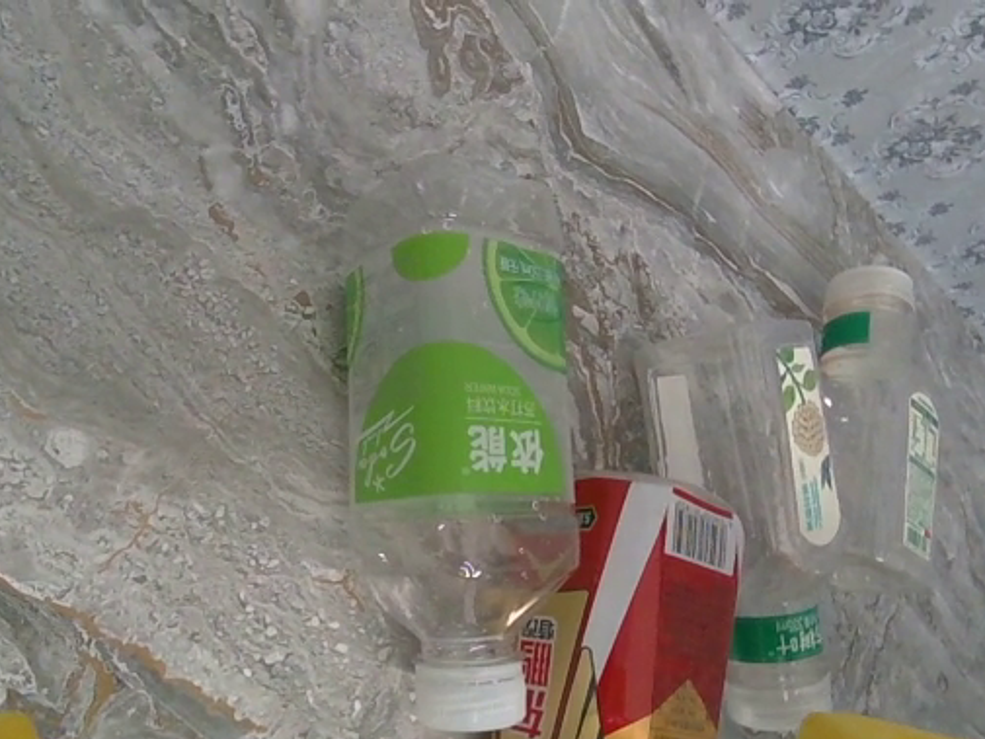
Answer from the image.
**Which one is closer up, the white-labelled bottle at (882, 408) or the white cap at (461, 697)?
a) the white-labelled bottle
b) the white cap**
b

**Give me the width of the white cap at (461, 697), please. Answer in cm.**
1.9 cm.

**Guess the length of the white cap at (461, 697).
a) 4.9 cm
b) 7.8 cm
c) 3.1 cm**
c

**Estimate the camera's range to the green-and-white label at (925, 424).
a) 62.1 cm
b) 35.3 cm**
b

